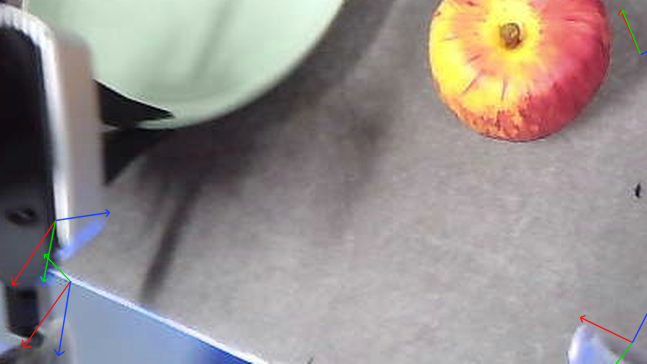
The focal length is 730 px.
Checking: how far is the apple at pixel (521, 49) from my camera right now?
27.6 centimetres
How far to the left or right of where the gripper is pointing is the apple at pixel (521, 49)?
7.4 centimetres right
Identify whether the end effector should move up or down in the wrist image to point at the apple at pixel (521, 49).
up
